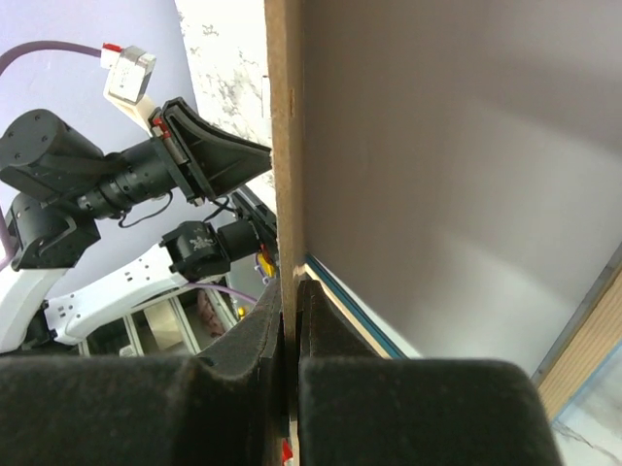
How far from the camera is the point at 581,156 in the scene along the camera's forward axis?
176 mm

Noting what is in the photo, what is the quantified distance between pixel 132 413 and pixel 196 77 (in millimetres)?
715

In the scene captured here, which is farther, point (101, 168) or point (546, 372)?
point (101, 168)

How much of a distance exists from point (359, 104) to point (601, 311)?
8.36 inches

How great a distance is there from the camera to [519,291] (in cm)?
23.5

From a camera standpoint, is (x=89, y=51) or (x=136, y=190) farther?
(x=89, y=51)

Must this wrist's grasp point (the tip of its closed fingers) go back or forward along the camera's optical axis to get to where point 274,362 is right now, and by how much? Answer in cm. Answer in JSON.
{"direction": "back", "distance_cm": 7.9}

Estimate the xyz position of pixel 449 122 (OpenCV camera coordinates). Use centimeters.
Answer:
(8.4, -6.9, 23.4)

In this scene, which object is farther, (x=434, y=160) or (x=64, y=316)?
(x=64, y=316)

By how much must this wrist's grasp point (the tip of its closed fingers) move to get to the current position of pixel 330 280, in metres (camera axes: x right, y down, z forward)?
(0.028, 0.036, 0.326)

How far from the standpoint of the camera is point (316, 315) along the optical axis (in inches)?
3.97

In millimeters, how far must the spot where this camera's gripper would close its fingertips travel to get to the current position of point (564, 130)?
146

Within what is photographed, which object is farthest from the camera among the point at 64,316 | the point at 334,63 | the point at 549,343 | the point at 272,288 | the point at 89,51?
the point at 89,51

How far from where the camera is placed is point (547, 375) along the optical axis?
0.785ft

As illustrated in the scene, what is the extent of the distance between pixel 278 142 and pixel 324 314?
47 millimetres

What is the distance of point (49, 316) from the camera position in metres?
0.536

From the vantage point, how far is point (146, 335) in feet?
9.630

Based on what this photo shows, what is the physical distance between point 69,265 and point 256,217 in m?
0.288

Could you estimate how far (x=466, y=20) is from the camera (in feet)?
0.657

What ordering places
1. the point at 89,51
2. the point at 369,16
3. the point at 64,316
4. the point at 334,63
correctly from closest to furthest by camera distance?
the point at 369,16, the point at 334,63, the point at 64,316, the point at 89,51

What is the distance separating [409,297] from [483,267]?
10.0 cm

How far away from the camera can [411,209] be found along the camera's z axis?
0.296 meters

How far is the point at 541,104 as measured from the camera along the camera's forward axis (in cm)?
18.3

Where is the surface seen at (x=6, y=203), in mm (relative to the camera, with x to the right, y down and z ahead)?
(-558, -58, 684)

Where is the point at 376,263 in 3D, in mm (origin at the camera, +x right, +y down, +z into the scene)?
(61, 28, 371)

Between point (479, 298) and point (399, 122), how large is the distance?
0.448 feet

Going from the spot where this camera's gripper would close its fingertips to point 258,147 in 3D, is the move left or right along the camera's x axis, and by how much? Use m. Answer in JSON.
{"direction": "left", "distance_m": 0.054}
